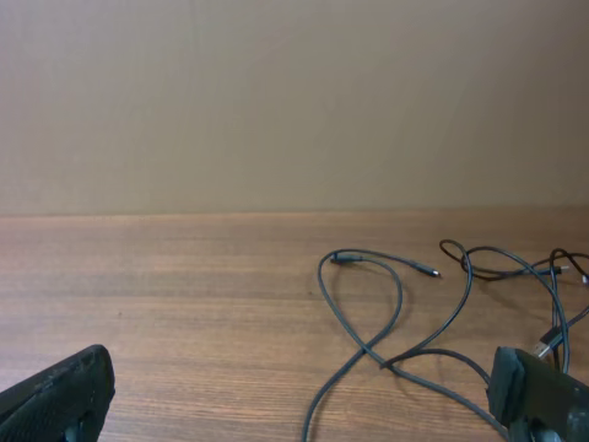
Operator: Between pixel x=280, y=236 and pixel x=365, y=355, which is nearer the lens?
Robot: Pixel x=365, y=355
Operator: Figure out the depth difference between pixel x=562, y=53 and the closer pixel x=406, y=403
Robot: About 19.5 cm
Operator: Taking 46 cm as the threshold, is pixel x=14, y=133 beyond it from the camera? Return a boolean.
Robot: True
Operator: Does pixel x=389, y=242 lie beyond 20 cm of the camera? Return a boolean.
Robot: True
Operator: Is pixel x=563, y=328 nearer than 60 cm to the camera or not? Return a boolean.
Robot: True
Operator: Between pixel x=562, y=53 and pixel x=14, y=133, how far is it?
Robot: About 81.6 cm
Operator: Taking depth into account, what's the distance between pixel x=365, y=355 and pixel x=280, y=236?
Robot: About 25.5 cm
